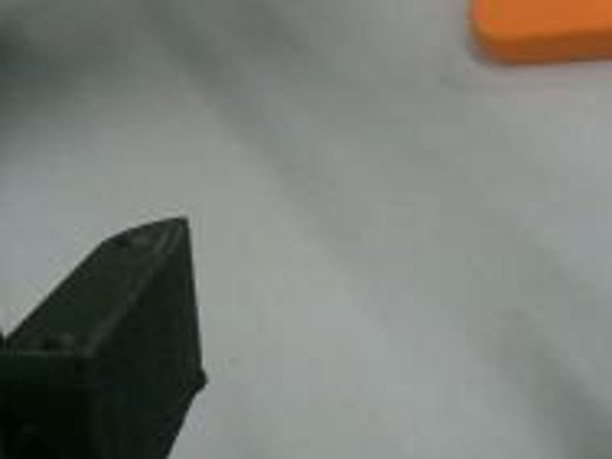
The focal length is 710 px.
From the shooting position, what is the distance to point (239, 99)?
0.794ft

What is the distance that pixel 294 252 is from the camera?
0.196 metres

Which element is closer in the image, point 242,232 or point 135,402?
point 135,402

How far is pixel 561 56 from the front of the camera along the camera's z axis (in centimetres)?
18.7

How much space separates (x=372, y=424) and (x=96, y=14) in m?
0.230

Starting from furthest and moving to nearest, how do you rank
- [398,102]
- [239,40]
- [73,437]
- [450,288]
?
[239,40] → [398,102] → [450,288] → [73,437]

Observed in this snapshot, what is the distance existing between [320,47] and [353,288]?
94mm

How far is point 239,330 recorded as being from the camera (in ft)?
0.626

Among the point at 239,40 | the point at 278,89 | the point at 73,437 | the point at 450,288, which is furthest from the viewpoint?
the point at 239,40

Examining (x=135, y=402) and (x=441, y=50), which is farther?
(x=441, y=50)

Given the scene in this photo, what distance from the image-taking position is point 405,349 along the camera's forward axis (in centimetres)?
16.5

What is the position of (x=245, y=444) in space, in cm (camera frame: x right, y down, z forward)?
(-1.4, 5.3, 17.2)

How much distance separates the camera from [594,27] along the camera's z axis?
17.6cm

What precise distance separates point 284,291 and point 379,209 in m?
0.033

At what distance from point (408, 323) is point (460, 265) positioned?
19 mm

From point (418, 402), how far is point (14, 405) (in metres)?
0.102

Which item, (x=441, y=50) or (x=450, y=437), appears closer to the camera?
(x=450, y=437)

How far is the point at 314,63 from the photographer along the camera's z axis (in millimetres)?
235

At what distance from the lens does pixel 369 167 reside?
200mm

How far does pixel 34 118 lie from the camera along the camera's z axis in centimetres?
29.3

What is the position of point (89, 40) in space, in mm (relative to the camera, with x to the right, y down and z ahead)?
(-87, -77, 305)

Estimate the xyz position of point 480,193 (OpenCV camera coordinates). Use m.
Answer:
(0.045, -0.009, 0.179)

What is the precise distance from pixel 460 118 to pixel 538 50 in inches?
1.07
